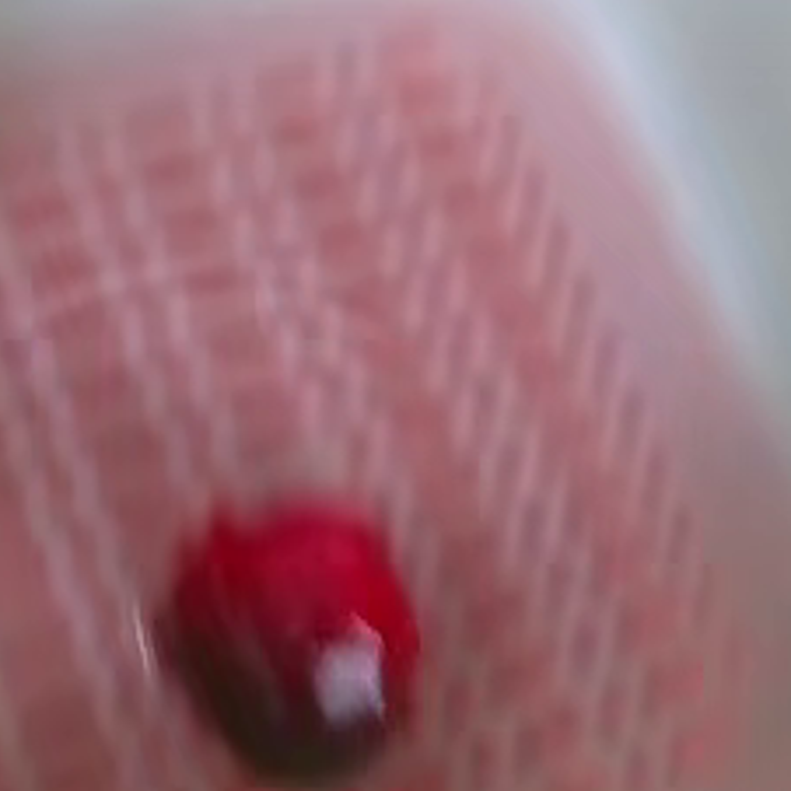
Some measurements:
(1) Tell me if the cherry @ 281,624 would slide into a 6.5 centimetres opening without touching the sides. Format: JSON
Solution: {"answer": true}
(2) Distance of the cherry @ 281,624 from the lens? Measure in centimeters. Format: JSON
Solution: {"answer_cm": 16.7}
